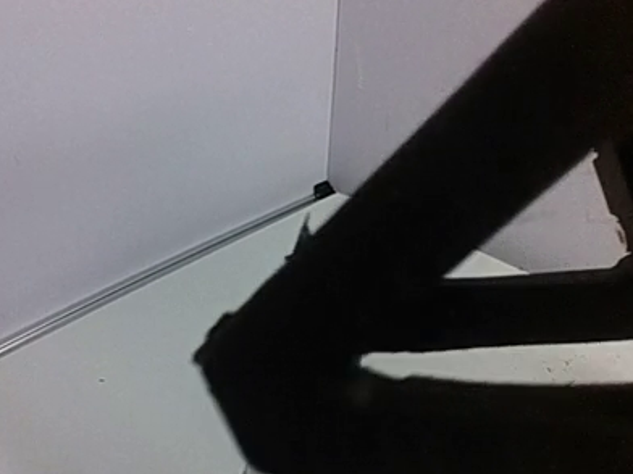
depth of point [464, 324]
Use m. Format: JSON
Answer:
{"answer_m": 0.094}
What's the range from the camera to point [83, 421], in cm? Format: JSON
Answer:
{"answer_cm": 42.2}
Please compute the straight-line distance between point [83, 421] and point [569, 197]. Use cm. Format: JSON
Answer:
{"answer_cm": 58.8}
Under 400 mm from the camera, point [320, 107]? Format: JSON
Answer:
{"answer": false}
